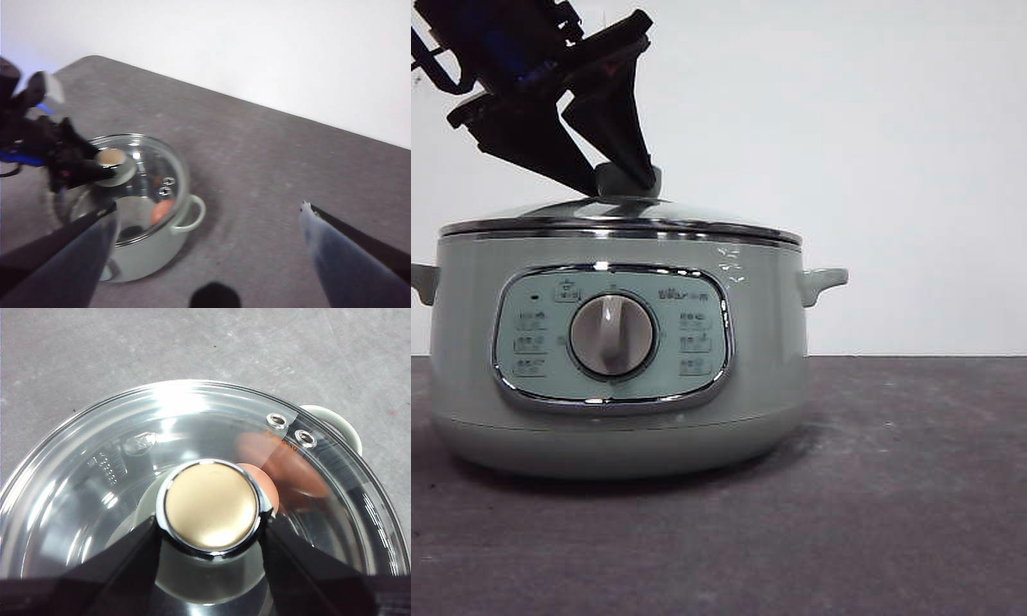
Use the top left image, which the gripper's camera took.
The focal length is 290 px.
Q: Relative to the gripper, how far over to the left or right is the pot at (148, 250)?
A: 93 millimeters left
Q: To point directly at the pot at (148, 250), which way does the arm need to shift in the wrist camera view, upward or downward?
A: down
